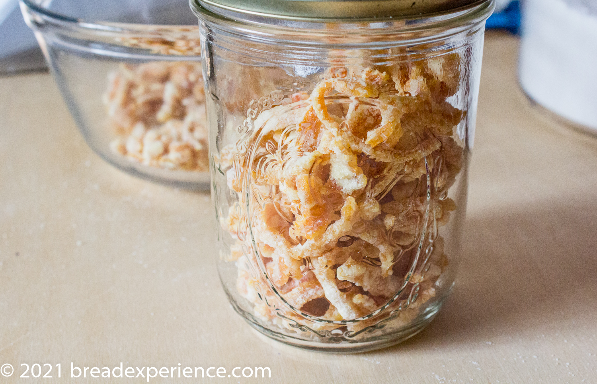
(1) Estimate the camera's range to the candied orange peel at (x=347, y=193). Use a full sentence.
Solution: Looking through the camera, the candied orange peel at (x=347, y=193) is about 24.1 centimetres away.
(2) How wide does the hand have to open to take the candied orange peel at (x=347, y=193)? Use a full sentence.
Solution: A grasp on the candied orange peel at (x=347, y=193) requires a jaw opening of about 7.1 centimetres.
